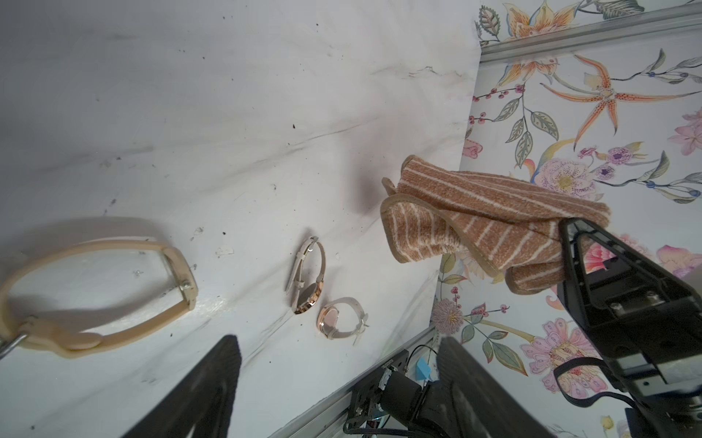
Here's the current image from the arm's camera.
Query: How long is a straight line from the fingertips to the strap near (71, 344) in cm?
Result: 12.9
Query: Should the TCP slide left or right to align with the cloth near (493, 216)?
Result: right
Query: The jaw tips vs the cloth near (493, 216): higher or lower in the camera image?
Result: lower
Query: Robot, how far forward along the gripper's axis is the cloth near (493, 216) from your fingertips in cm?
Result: 11.9
